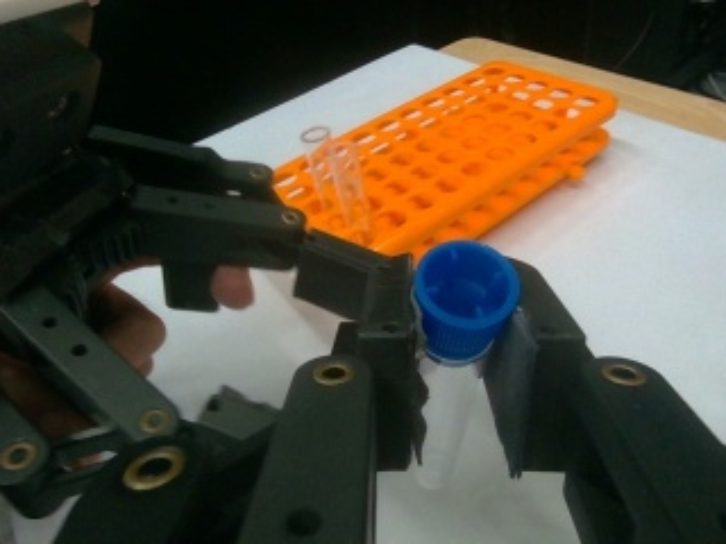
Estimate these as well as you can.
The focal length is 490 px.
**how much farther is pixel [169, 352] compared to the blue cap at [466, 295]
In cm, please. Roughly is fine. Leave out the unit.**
22

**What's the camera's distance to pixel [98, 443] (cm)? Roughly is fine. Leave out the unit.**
10

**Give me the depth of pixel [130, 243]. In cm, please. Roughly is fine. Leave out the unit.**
15

